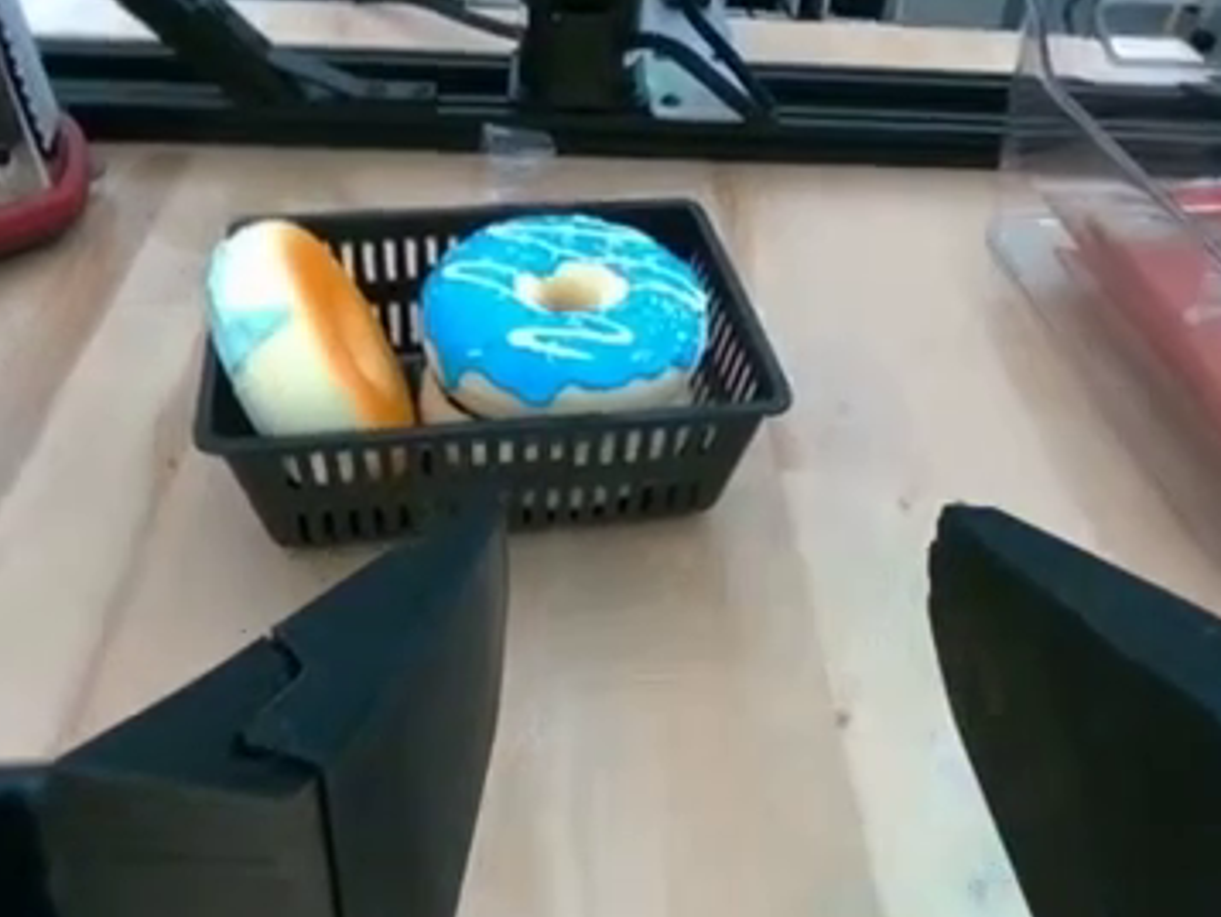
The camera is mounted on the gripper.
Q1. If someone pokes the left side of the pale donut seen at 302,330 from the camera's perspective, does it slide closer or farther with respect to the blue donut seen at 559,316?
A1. closer

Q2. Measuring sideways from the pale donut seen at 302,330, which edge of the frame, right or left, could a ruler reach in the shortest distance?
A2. left

